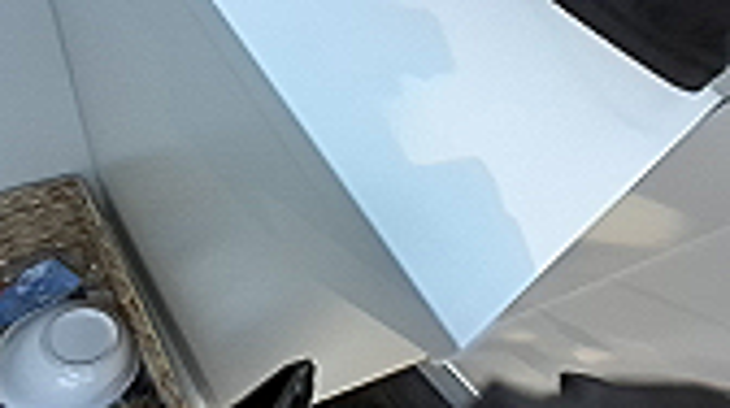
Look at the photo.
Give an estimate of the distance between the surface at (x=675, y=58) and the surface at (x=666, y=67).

0.8 cm

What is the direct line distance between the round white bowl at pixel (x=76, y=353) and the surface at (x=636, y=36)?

76.9 cm

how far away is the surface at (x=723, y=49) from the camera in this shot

29.0 cm

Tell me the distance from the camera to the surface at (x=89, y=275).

66.1 cm

